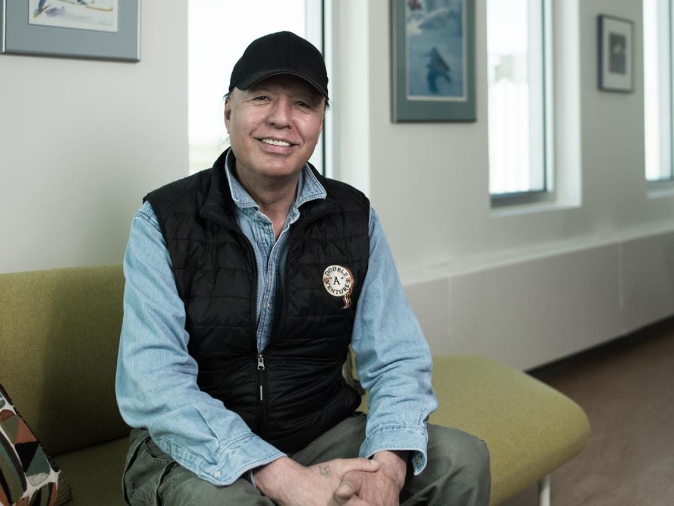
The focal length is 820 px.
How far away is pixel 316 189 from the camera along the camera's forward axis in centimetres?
174

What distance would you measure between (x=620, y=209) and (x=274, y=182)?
11.3 feet

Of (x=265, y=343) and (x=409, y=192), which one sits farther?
(x=409, y=192)

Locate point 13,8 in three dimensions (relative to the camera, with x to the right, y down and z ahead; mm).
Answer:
(-815, -617, 2082)

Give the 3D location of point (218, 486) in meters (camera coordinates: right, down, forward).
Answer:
(-0.20, 0.39, 1.37)

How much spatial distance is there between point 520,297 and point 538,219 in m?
0.56

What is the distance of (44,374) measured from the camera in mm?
1868

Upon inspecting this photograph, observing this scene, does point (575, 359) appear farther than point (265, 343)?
Yes

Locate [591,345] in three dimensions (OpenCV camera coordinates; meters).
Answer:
(1.30, 0.47, 4.14)

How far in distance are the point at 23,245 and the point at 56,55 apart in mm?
507

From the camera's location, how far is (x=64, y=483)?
1674mm

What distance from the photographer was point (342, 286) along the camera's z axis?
1.70 m

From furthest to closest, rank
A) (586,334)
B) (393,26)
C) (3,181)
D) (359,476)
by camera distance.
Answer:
(586,334), (393,26), (3,181), (359,476)

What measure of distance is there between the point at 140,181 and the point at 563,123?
8.73 feet

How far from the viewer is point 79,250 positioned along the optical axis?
89.2 inches

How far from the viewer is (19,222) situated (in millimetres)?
2155

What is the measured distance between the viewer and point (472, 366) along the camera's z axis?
2640 millimetres

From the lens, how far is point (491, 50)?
154 inches

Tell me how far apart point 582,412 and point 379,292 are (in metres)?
0.95

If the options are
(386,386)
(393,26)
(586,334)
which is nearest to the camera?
(386,386)

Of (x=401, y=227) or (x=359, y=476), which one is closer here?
(x=359, y=476)

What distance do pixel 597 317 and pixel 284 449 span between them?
289 cm

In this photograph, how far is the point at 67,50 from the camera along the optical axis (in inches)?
85.6
